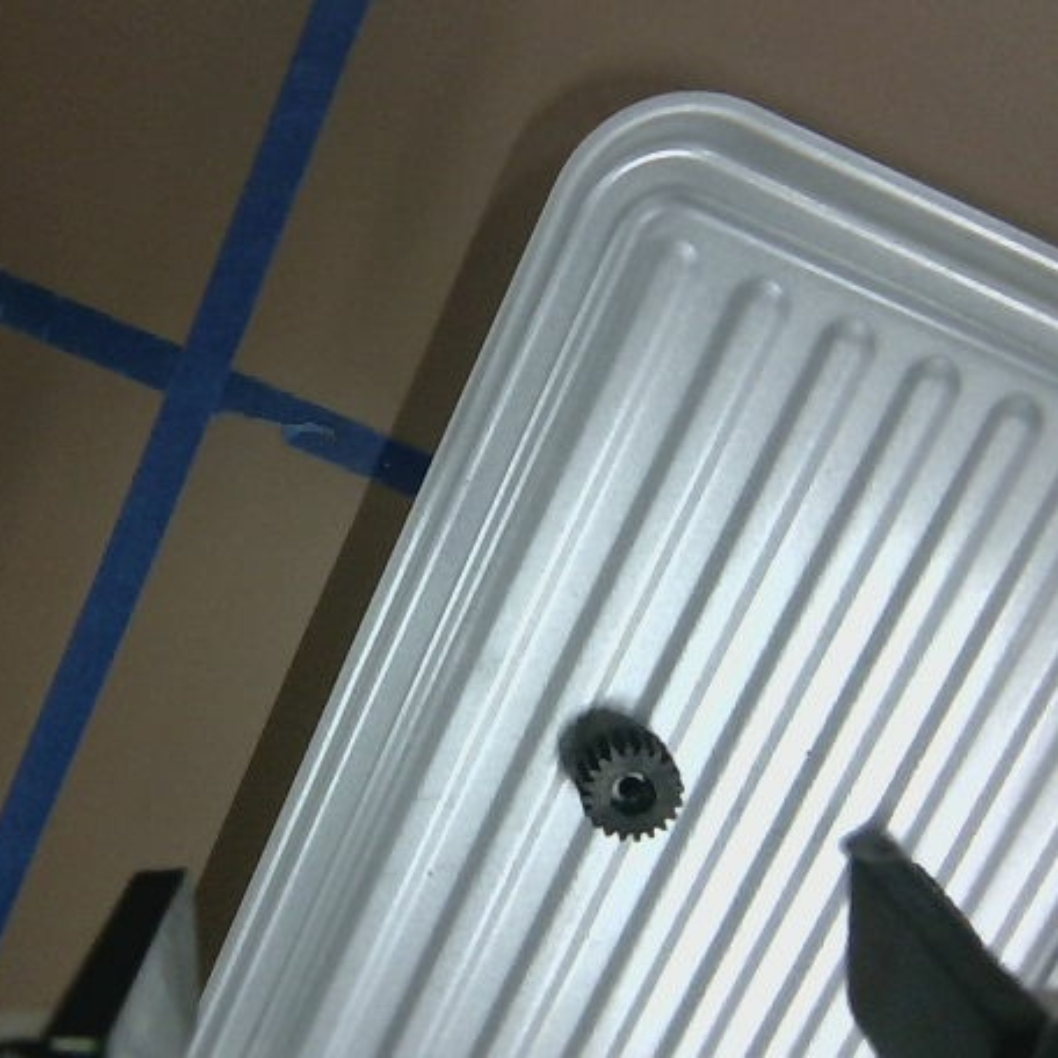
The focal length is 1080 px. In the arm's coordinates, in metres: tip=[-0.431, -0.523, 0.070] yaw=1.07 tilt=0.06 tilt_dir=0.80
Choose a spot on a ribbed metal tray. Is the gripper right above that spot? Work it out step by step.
Ribbed metal tray: at (796, 483)
Going straight down, the gripper lands at: (471, 729)
Error right in the image ≈ 0.069 m
Error up in the image ≈ 0.051 m
Image right, in the arm's axes = (cos(yaw), sin(yaw)) = (cos(1.07), sin(1.07)) = (0.480, 0.877)
Image up, in the arm's axes = (-sin(yaw), cos(yaw)) = (-0.877, 0.480)
Move = error right × image right + error up × image up = 0.069 × (0.480, 0.877) + 0.051 × (-0.877, 0.480) = (-0.012, 0.085) m
Goal = tip + move = (-0.431, -0.523) + (-0.012, 0.085) = (-0.443, -0.438) m
Length of the move = √((-0.012)² + 0.085²) = 0.086 m
Lined up (within 0.02 m)? 0.086 ≥ 0.02, so no
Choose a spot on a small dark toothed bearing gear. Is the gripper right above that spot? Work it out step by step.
Small dark toothed bearing gear: at (627, 778)
Going straight down, the gripper lands at: (471, 729)
Error right in the image ≈ 0.033 m
Error up in the image ≈ -0.010 m
Image right, in the arm's axes = (cos(yaw), sin(yaw)) = (cos(1.07), sin(1.07)) = (0.480, 0.877)
Image up, in the arm's axes = (-sin(yaw), cos(yaw)) = (-0.877, 0.480)
Move = error right × image right + error up × image up = 0.033 × (0.480, 0.877) + (-0.010) × (-0.877, 0.480) = (0.025, 0.024) m
Goal = tip + move = (-0.431, -0.523) + (0.025, 0.024) = (-0.406, -0.499) m
Length of the move = √(0.025² + 0.024²) = 0.035 m
Lined up (within 0.02 m)? 0.035 ≥ 0.02, so no
